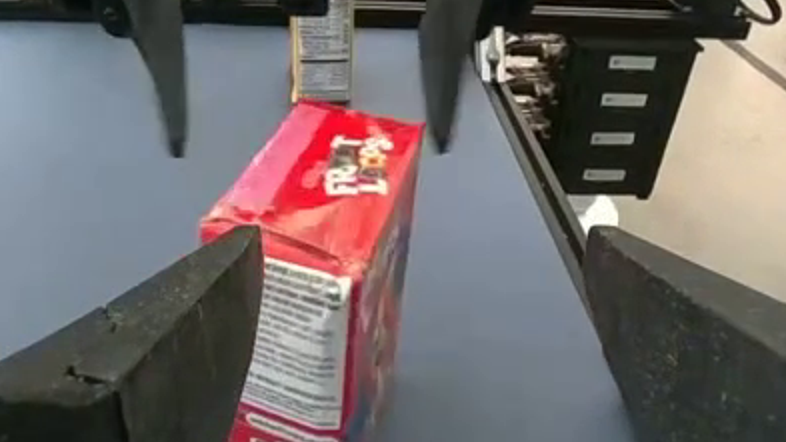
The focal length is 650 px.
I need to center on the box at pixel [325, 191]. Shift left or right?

The answer is left.

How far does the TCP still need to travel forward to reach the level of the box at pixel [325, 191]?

0.058 metres.

